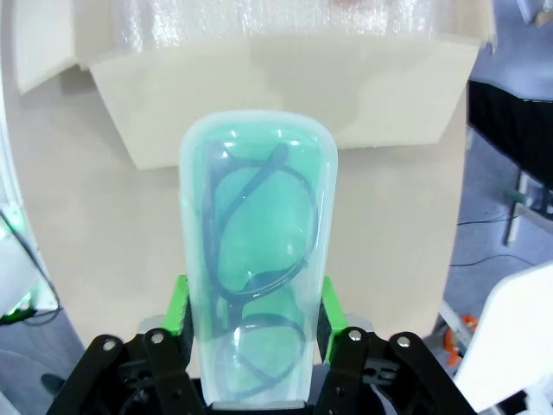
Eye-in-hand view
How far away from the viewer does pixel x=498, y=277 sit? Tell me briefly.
Approximately 1655 mm.
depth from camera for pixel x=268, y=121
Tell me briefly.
About 114 mm.
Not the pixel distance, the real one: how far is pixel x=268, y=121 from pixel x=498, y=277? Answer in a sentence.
I'd say 2160 mm.
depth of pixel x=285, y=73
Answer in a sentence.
Pixel x=285, y=73 sits about 234 mm away.
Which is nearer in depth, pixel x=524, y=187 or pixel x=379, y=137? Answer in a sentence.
Pixel x=379, y=137 is the nearer one.
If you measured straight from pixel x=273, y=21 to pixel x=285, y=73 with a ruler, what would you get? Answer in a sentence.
I get 93 mm.
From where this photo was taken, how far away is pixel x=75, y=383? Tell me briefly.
About 71 mm from the camera.
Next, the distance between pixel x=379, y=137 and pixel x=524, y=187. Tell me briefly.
Looks like 1708 mm.
